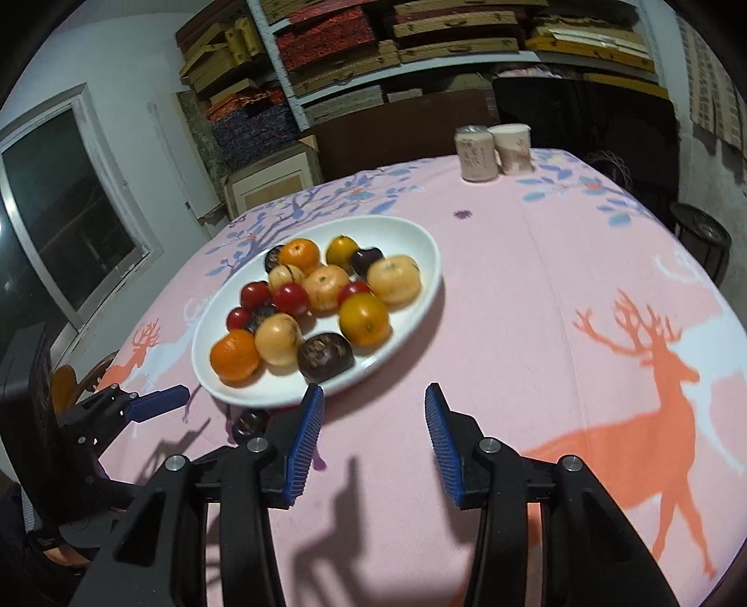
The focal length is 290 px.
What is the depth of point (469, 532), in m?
0.11
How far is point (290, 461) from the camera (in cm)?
7.2
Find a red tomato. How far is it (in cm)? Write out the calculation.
Pixel: (292, 298)
Opposite edges: (282, 284), (300, 315)
Span in the image = sqrt((300 - 282)**2 + (315 - 284)**2) = 36 px
Actual span ~ 3.0 cm
Distance from the camera = focal length * actual span / span in the image = 290 * 3.0 / 36 = 24.2 cm
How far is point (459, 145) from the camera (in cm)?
39.6
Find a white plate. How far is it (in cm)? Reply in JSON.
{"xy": [392, 235], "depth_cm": 30.4}
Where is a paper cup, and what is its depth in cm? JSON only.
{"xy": [512, 140], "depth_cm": 36.0}
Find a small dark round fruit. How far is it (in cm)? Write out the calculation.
Pixel: (325, 355)
Opposite edges: (298, 368), (349, 343)
Span in the image = sqrt((349 - 298)**2 + (368 - 343)**2) = 57 px
Actual span ~ 4.0 cm
Distance from the camera = focal length * actual span / span in the image = 290 * 4.0 / 57 = 20.4 cm
